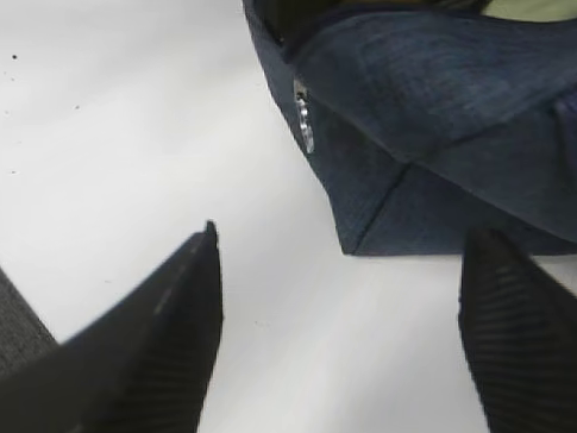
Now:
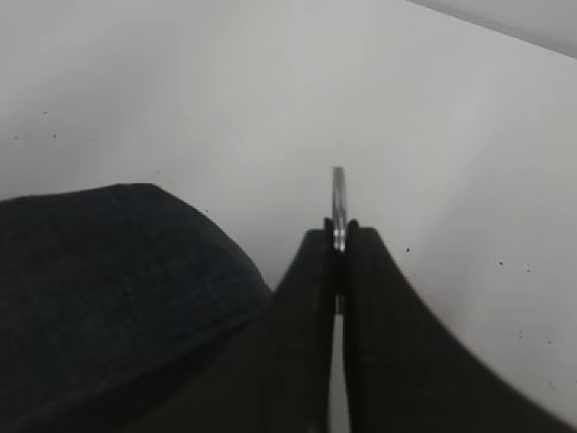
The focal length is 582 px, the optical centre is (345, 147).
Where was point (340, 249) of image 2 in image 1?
on the gripper
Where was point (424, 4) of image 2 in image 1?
out of view
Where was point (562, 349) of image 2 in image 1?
out of view
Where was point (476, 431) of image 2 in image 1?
on the gripper
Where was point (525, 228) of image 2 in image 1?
out of view
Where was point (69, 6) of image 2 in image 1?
out of view
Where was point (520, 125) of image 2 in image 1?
out of view
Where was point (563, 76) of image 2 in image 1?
out of view
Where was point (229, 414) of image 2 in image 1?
on the gripper
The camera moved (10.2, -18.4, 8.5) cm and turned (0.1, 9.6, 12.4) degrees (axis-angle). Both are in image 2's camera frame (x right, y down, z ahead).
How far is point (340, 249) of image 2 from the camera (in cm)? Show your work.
In image 1: it moves with the camera, so can't triangulate
Estimated depth ~ 10.8 cm
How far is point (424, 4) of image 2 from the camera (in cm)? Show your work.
In image 1: out of view, so can't triangulate
Estimated depth ~ 45.7 cm
